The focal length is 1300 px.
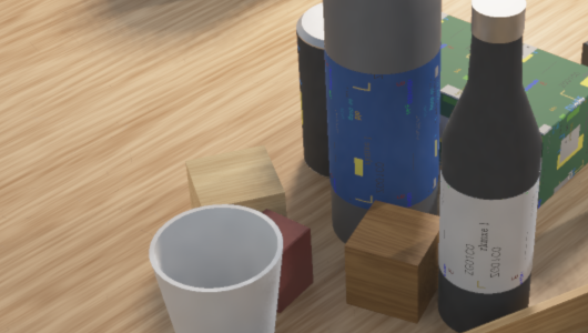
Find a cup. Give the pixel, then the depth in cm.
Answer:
(221, 316), 76.8 cm

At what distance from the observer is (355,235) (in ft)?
2.773

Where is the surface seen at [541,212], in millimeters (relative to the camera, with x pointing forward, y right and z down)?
(934, 179, 33)

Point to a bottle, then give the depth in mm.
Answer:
(489, 174), 755 mm

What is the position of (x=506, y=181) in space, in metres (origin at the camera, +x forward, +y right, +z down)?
(0.758, 0.124, 0.009)

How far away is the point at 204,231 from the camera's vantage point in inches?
32.29

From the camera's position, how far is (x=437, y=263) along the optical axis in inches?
33.90

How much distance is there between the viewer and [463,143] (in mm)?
756

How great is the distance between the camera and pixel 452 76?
3.148ft

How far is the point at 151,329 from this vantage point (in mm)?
860

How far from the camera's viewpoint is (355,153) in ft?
2.821

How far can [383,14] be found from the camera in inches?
31.20
